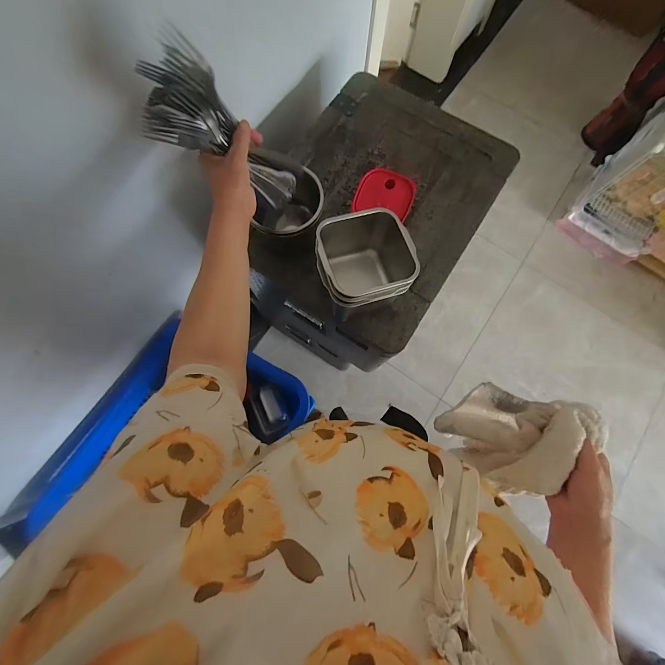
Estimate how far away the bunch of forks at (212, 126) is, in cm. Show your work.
Endpoints: (142, 60), (277, 211)
Physical span ≈ 27.0 cm
Span in the image = √((277 − 142)² + (211 − 60)²) = 203 px
Focal length ≈ 300 px
Distance = focal length × physical span ÷ span in the image = 300 × 27.0 ÷ 203 = 39.9 cm
